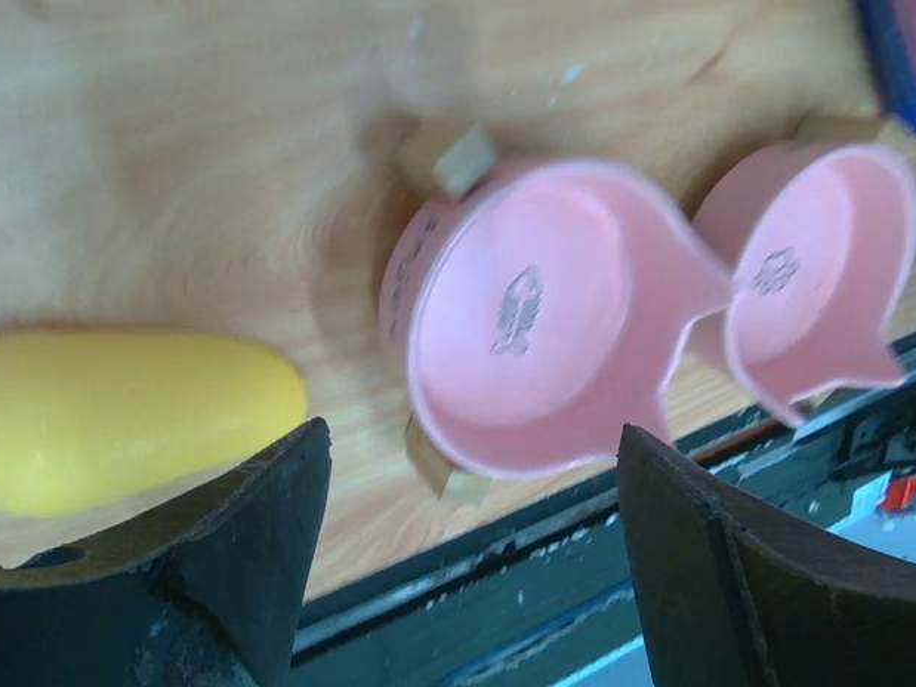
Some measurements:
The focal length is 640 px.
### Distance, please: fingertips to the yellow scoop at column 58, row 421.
Roughly 5 in.

